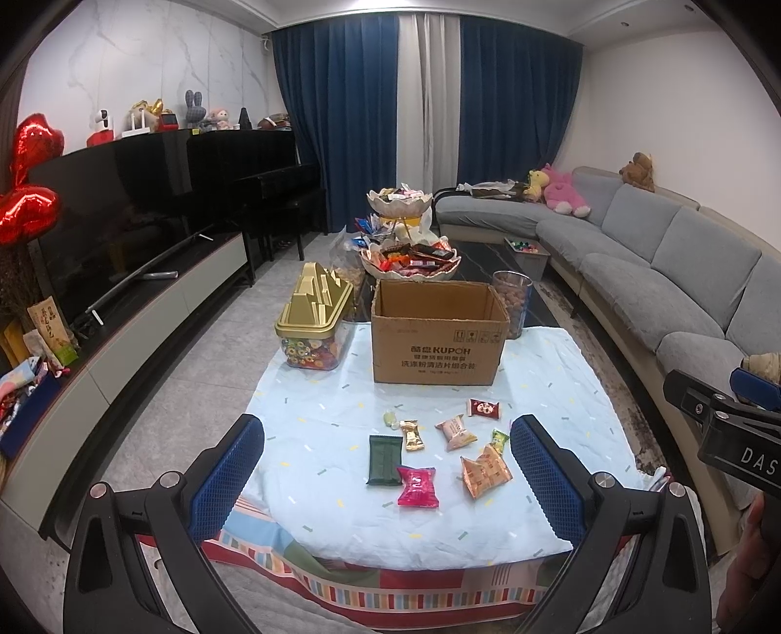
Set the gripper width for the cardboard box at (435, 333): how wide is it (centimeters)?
I'd estimate 22.9 centimeters.

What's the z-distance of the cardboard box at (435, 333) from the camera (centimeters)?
Depth: 49.1 centimeters.

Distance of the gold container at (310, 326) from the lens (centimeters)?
55.2 centimeters or so.

